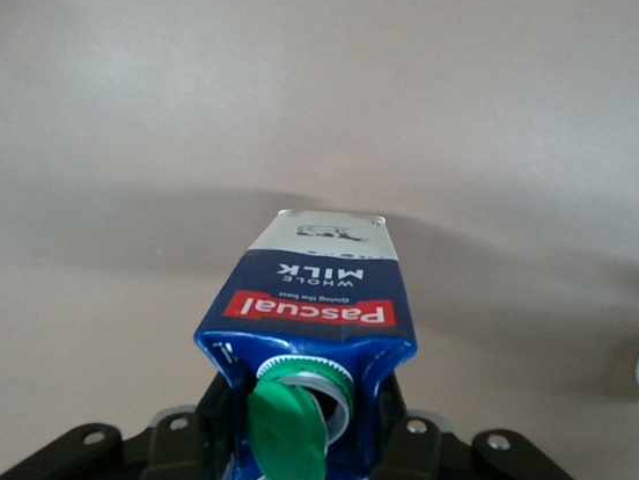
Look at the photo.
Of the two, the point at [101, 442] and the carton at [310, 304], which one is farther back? The carton at [310, 304].
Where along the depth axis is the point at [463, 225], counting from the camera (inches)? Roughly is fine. About 15 inches.
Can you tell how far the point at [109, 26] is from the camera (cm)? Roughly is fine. About 36 centimeters.
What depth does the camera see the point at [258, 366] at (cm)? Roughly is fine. About 13 centimeters.
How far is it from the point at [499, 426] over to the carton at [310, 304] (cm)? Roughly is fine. About 37 centimeters.
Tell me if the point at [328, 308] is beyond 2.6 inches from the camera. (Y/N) Y.
